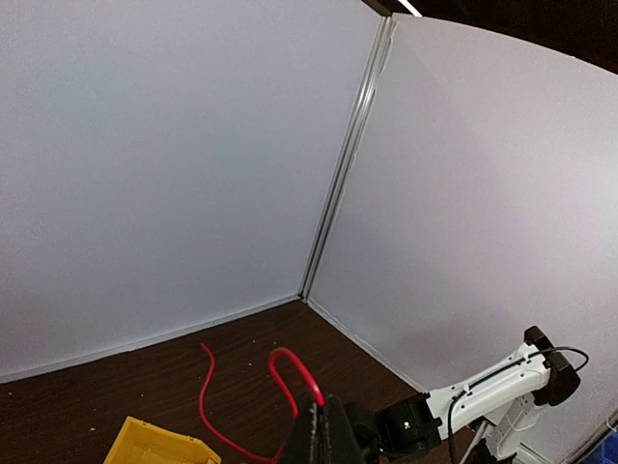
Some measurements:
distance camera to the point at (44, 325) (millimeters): 503
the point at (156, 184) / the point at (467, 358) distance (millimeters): 863
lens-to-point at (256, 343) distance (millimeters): 842
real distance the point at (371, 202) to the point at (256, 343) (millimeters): 514
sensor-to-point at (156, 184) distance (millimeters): 593
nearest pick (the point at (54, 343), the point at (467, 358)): point at (54, 343)
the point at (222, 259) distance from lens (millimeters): 812
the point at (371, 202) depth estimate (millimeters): 933
